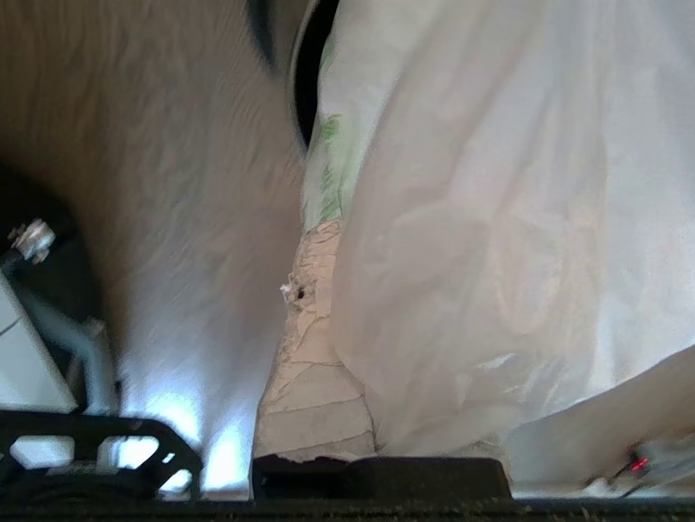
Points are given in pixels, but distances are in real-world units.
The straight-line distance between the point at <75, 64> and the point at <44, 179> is 6.1 inches.
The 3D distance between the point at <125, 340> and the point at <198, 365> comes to 5.2 inches.
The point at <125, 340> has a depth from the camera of 28.9 inches.
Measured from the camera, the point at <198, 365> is 31.7 inches away.
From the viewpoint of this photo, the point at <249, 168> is 24.2 inches away.
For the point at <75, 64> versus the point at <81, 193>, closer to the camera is the point at <75, 64>.
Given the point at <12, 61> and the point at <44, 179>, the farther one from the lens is the point at <44, 179>.
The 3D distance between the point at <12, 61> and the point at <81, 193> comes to 6.6 inches.
